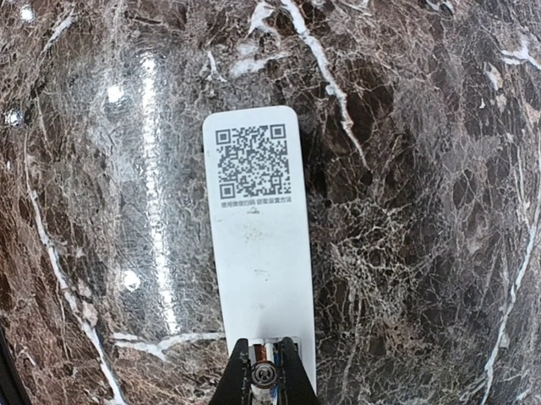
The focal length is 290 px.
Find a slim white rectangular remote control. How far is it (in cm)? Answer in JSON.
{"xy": [252, 145], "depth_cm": 10.1}
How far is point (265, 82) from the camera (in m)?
0.120
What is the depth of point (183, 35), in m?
0.121
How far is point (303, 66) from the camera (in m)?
0.119
